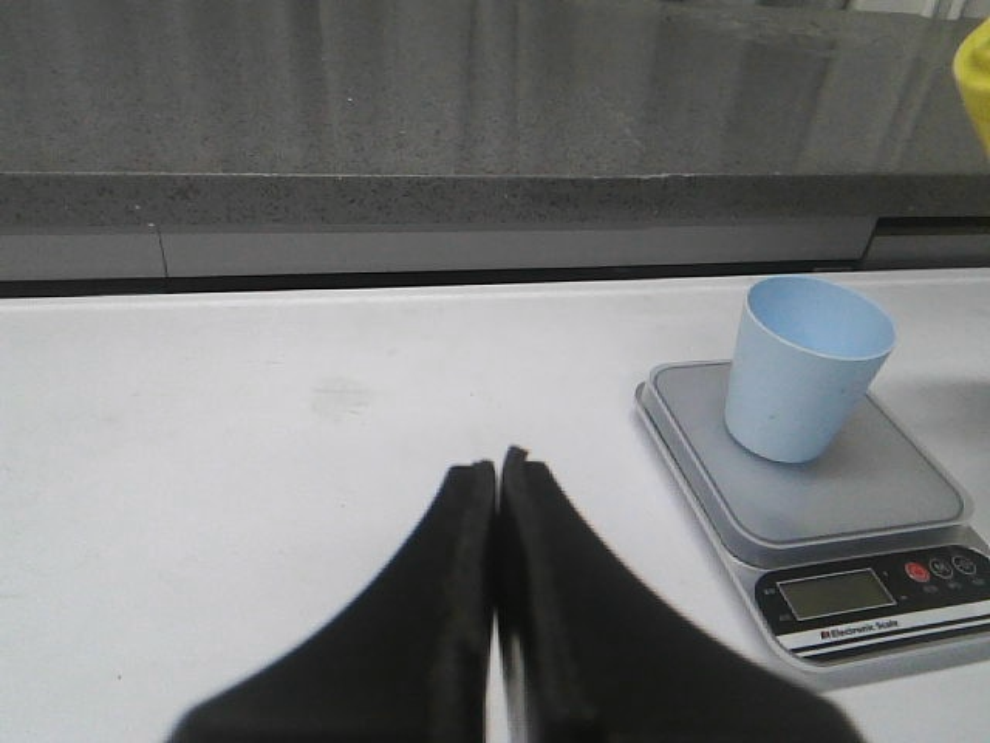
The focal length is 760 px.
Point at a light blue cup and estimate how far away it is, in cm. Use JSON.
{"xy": [812, 367], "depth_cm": 36.8}
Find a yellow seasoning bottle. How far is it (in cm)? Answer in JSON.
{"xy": [964, 65], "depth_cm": 37.2}
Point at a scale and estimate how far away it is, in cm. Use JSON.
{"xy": [851, 550], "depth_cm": 38.4}
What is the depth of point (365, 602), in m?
0.08
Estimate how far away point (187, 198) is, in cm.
52.3
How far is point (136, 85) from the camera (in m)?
0.64
